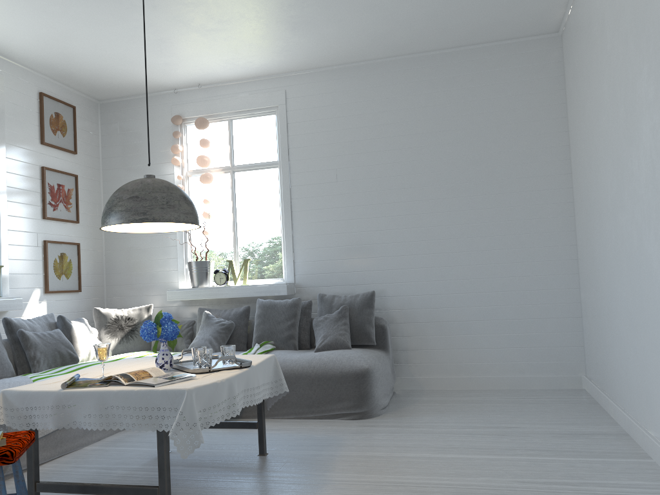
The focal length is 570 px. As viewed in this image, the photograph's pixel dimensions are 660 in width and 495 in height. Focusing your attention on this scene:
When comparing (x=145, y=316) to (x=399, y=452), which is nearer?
(x=399, y=452)

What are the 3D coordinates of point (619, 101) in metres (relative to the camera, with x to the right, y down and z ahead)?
(1.96, -1.06, 3.88)

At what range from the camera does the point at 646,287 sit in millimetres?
3526

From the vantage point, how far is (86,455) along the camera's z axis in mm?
4283

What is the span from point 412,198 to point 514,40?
6.46 feet

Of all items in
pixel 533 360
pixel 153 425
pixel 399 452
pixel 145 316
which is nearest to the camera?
pixel 153 425

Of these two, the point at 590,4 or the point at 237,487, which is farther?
the point at 590,4

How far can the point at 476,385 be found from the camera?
19.8ft

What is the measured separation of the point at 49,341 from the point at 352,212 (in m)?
3.34

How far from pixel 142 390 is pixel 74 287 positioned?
437cm

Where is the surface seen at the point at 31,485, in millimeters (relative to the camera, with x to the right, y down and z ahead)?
(-1552, 1186, 2975)

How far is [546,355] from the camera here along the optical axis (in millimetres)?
5906

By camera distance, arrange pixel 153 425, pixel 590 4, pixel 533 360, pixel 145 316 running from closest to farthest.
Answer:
pixel 153 425 < pixel 590 4 < pixel 533 360 < pixel 145 316

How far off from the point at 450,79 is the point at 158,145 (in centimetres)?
360

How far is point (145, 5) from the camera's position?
195 inches

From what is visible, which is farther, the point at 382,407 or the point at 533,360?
the point at 533,360

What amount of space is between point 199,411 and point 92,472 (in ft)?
5.04

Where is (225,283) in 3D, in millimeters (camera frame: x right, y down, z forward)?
(-1206, 300, 6579)

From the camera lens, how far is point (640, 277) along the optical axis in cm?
364

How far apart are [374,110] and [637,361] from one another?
385cm

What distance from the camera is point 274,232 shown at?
6.76 m

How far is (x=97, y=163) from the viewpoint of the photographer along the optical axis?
7.22 m

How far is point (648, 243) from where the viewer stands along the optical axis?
3432 millimetres
